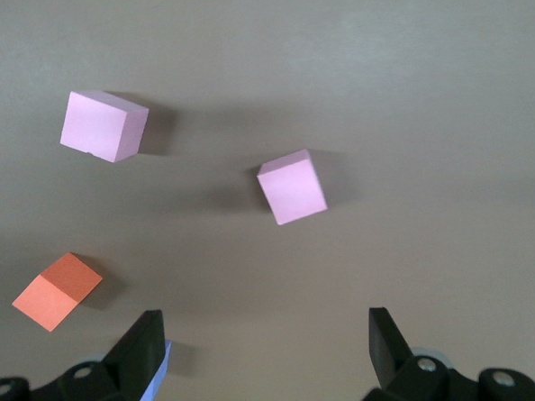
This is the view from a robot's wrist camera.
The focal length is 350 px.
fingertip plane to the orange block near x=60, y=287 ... 26.6 centimetres.
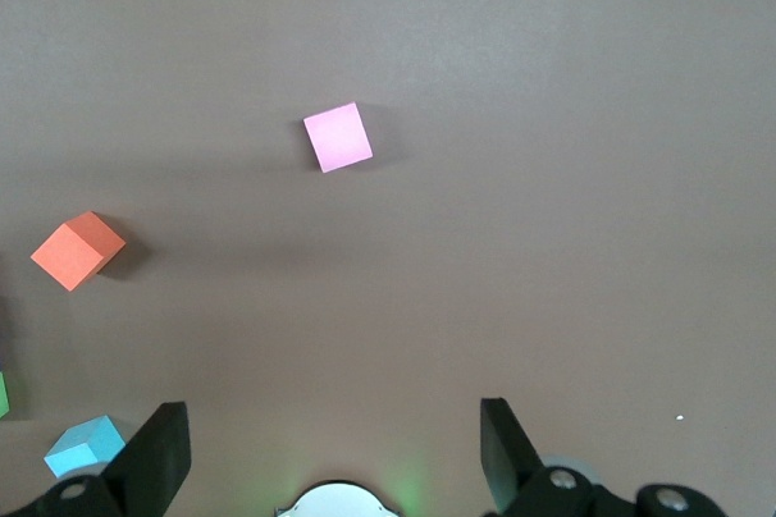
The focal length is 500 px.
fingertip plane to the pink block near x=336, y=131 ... 39.5 centimetres.
